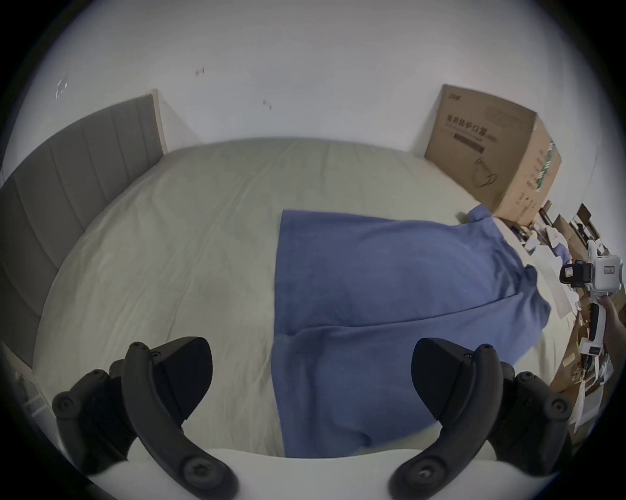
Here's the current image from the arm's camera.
The spot at pixel (351,293) or the spot at pixel (400,268): which one is nearer the camera?
Options: the spot at pixel (400,268) | the spot at pixel (351,293)
the spot at pixel (351,293)
Kindly provide the distance between the spot at pixel (243,173) and the spot at pixel (400,268).
Options: 46.0cm | 98.9cm | 212.8cm | 21.4cm
46.0cm
Find the distance between the spot at pixel (308,269) and the camera.
Options: 54.9cm | 12.2cm | 116.5cm | 25.8cm
25.8cm
the camera and the spot at pixel (272,132) more than 40cm apart?
Options: Yes | No
Yes
